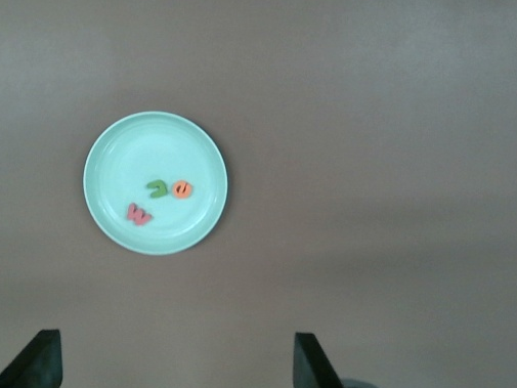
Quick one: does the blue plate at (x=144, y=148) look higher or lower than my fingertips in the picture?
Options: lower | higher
higher
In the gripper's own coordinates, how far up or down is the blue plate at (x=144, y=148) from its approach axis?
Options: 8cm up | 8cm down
8cm up
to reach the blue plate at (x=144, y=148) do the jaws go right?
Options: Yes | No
No
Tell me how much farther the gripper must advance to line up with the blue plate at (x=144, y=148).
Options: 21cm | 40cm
40cm
